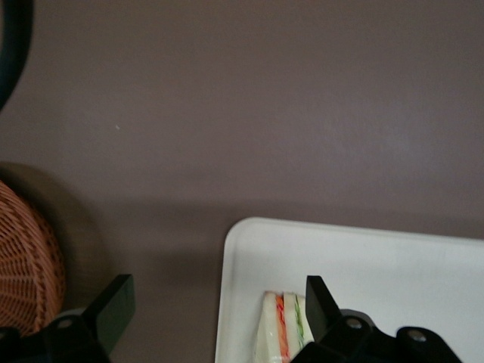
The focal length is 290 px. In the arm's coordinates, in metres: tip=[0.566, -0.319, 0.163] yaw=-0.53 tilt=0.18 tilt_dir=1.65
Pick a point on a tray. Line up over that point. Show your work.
Tray: pixel (394, 279)
Spot straight below the gripper: (247, 230)
Gap right in the picture ≈ 0.156 m
Gap up in the picture ≈ -0.054 m
Picture right, in the arm's axes = (cos(yaw), sin(yaw)) = (cos(-0.53), sin(-0.53)) = (0.863, -0.506)
Picture up, in the arm's axes = (-sin(yaw), cos(yaw)) = (0.506, 0.863)
Move = gap right × picture right + gap up × picture up = 0.156 × (0.863, -0.506) + (-0.054) × (0.506, 0.863) = (0.107, -0.126) m
Goal = tip + move = (0.566, -0.319) + (0.107, -0.126) = (0.673, -0.445) m
Distance to move = √(0.107² + (-0.126)²) = 0.165 m
Lined up before the move (within 0.02 m)? 0.165 ≥ 0.02, so no
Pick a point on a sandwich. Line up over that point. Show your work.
Sandwich: pixel (283, 333)
Spot straight below the gripper: (247, 230)
Gap right in the picture ≈ 0.038 m
Gap up in the picture ≈ -0.100 m
Picture right, in the arm's axes = (cos(yaw), sin(yaw)) = (cos(-0.53), sin(-0.53)) = (0.863, -0.506)
Picture up, in the arm's axes = (-sin(yaw), cos(yaw)) = (0.506, 0.863)
Move = gap right × picture right + gap up × picture up = 0.038 × (0.863, -0.506) + (-0.100) × (0.506, 0.863) = (-0.018, -0.106) m
Goal = tip + move = (0.566, -0.319) + (-0.018, -0.106) = (0.548, -0.425) m
Distance to move = √((-0.018)² + (-0.106)²) = 0.108 m
Lined up before the move (within 0.02 m)? 0.108 ≥ 0.02, so no
